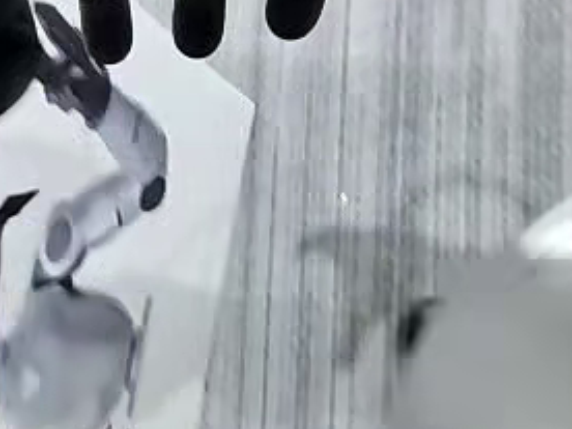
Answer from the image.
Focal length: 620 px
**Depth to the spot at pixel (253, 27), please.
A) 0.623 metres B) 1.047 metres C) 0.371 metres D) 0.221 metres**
A

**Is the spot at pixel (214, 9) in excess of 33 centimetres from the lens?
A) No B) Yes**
A

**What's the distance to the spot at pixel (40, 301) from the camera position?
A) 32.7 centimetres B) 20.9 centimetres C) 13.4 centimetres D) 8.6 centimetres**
A

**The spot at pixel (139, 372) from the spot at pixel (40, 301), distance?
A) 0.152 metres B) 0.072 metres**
A

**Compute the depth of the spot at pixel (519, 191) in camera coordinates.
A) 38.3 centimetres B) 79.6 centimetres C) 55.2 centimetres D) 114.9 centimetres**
C

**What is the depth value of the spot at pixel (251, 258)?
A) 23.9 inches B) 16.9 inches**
A

